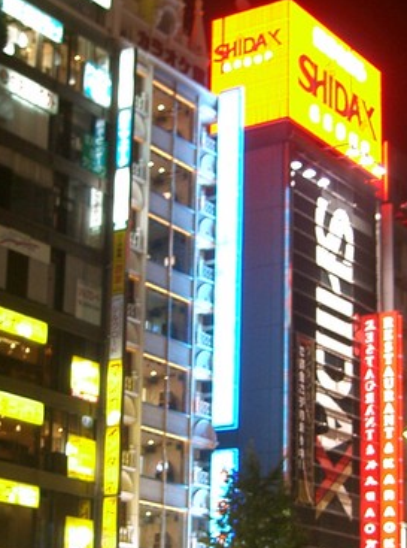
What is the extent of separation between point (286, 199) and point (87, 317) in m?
18.8

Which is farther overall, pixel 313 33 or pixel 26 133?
pixel 313 33

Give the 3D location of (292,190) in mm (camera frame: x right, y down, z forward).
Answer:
(5116, -4744, 74991)

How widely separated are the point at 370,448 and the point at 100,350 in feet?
69.0

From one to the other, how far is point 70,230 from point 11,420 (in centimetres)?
993

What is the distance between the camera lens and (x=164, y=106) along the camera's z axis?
69.0 meters

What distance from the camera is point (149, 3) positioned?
241 ft

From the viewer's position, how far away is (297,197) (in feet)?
248

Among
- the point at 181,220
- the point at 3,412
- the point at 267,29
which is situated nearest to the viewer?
the point at 3,412

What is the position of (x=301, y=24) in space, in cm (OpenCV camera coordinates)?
(594, -1496, 8003)

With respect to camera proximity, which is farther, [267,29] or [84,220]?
[267,29]

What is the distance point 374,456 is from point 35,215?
26.6m

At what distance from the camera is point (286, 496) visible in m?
54.0

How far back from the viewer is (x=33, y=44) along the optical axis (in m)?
61.0

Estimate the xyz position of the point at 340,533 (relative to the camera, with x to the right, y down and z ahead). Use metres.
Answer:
(7.85, 14.81, 73.38)

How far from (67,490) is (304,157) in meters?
28.9

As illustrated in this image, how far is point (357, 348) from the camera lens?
77362 millimetres

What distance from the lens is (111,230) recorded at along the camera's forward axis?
201ft

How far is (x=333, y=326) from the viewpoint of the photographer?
75.6 meters

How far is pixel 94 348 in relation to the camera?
60.0 metres

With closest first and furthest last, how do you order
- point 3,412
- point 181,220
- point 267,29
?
point 3,412
point 181,220
point 267,29

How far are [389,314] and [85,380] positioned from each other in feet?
78.3
